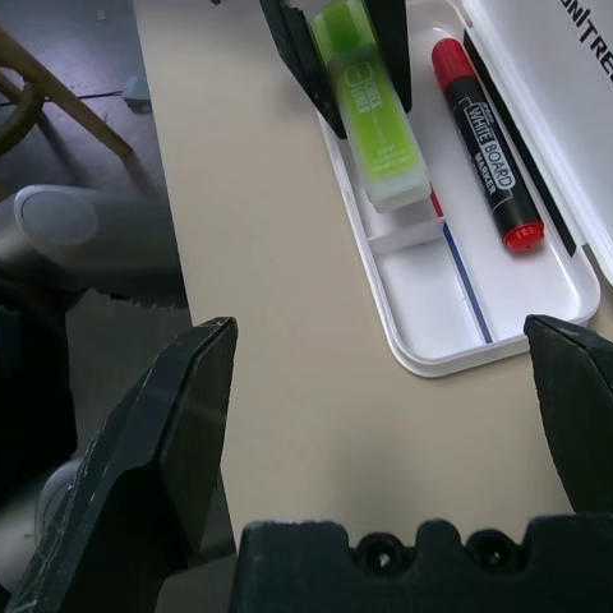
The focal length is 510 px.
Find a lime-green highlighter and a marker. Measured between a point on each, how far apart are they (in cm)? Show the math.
Lime-green highlighter: pixel (386, 153), depth ≈ 20.3 cm
Marker: pixel (508, 198), depth ≈ 21.4 cm
Difference in the image plane ≈ 5.5 cm
Depth difference = 21.4 - 20.3 = 1.1 cm
Total distance = √(difference in the image plane² + depth difference²) = √(5.5² + 1.1²) = 5.6 cm
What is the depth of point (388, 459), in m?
0.201
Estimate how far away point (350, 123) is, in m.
0.213
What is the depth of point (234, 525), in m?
0.199
